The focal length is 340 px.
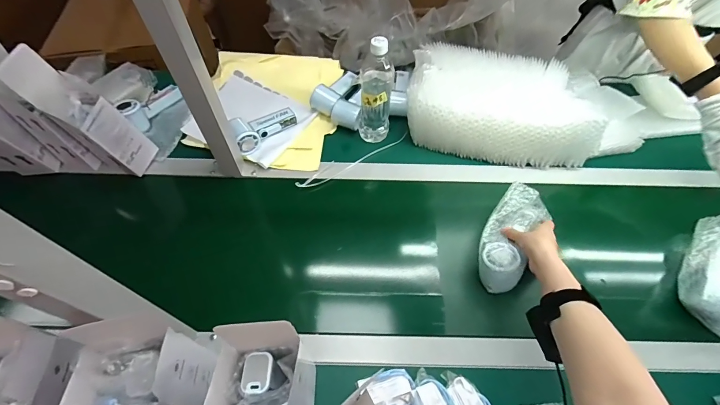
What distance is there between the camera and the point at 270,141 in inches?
28.50

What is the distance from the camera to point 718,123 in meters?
0.610

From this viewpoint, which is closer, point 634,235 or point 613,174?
point 613,174

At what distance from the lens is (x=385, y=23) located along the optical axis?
4.460 feet

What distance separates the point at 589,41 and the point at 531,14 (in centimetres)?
58.8

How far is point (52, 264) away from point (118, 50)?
3.070 feet

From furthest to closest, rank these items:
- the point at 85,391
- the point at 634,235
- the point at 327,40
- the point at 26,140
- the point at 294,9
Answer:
the point at 327,40, the point at 294,9, the point at 634,235, the point at 26,140, the point at 85,391

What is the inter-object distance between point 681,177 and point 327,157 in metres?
0.718

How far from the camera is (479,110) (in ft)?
2.623

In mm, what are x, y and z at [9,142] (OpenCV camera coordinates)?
(-617, -106, 596)

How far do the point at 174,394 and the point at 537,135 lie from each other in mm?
698

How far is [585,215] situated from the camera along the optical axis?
90.7cm

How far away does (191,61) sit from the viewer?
479 mm

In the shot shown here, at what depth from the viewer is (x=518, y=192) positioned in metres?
0.609

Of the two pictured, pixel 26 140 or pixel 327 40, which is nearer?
pixel 26 140

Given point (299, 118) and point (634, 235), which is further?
point (634, 235)

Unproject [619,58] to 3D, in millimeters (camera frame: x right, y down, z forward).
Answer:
(662, -366, 864)

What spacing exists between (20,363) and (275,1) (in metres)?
1.532

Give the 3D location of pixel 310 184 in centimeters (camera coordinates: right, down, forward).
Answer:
(-10.1, -3.7, 68.9)

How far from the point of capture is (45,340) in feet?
1.141

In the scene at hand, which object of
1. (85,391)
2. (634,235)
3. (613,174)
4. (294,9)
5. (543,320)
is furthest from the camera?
(294,9)

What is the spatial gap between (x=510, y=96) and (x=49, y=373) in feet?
2.881

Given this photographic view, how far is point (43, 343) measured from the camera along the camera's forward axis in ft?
1.136
